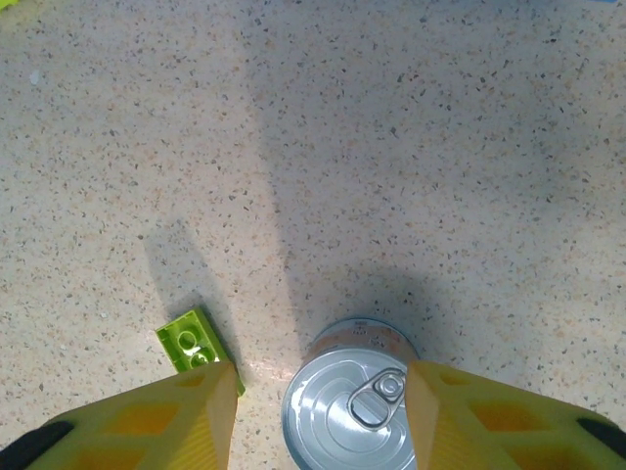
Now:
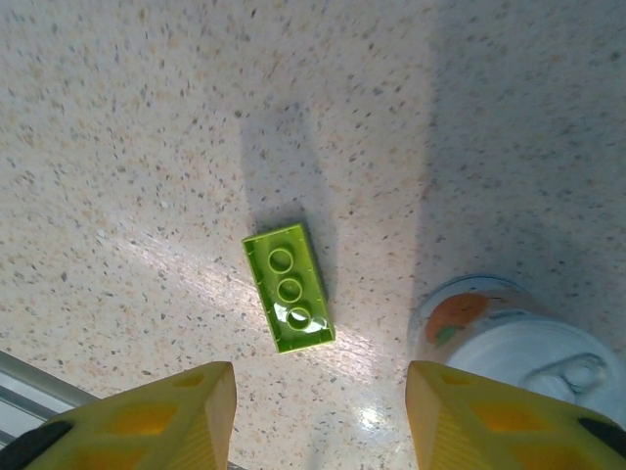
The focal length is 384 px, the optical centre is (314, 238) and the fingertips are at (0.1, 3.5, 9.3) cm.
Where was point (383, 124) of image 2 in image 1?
[242, 220]
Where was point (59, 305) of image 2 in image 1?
[40, 411]
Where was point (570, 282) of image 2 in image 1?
[423, 308]
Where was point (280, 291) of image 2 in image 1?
[193, 365]
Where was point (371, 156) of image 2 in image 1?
[239, 245]
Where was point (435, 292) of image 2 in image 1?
[317, 337]
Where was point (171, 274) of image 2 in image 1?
[118, 368]
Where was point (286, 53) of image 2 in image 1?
[163, 187]
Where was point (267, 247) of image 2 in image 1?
[177, 331]
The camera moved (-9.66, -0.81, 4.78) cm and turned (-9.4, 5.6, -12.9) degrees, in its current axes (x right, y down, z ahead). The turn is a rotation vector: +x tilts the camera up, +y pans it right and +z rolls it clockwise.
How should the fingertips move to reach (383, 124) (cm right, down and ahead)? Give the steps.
Match in image 1: (242, 220)
Lens distortion: small
Without the rotation = (242, 220) rotated by (9.4, -5.6, 12.9) degrees = (214, 134)
Disparity in x = 214 − 383 = -169 px
Pixels from centre = 214 − 314 = -100 px
Depth = (focal length × move right − pixels from centre × move ahead) ÷ disparity = (384 × (-9.66) − (-100) × 4.78) ÷ (-169) = (-3709.44 − (-478)) ÷ (-169) = -3231.44 ÷ (-169) = 19.1 cm
Right of the camera = (x − centre x) × depth ÷ focal length = (383 − 314) × 19.1 ÷ 384 = 3.4 cm
Down from the camera = (y − centre y) × depth ÷ focal length = (124 − 238) × 19.1 ÷ 384 = -5.7 cm
From the fingertips = (right, down, depth) − fingertips = (3.4, -5.7, 19.1) − (0.1, 3.5, 9.3) = (3.3, -9.2, 9.8) cm
Between the fingers? no
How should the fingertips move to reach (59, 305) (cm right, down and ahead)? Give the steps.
Match in image 1: (40, 411)
Lens distortion: small
Without the rotation = (40, 411) rotated by (9.4, -5.6, 12.9) degrees = (-33, 281)
Disparity in x = -33 − 59 = -92 px
Pixels from centre = -33 − 314 = -347 px
Depth = (focal length × move right − pixels from centre × move ahead) ÷ disparity = (384 × (-9.66) − (-347) × 4.78) ÷ (-92) = (-3709.44 − (-1658.66)) ÷ (-92) = -2050.78 ÷ (-92) = 22.3 cm
Right of the camera ≈ -15.0 cm
Down from the camera ≈ 3.9 cm
From the fingertips = (right, down, depth) − fingertips = (-15.0, 3.9, 22.3) − (0.1, 3.5, 9.3) = (-15.1, 0.4, 13.0) cm
Between the fingers? no
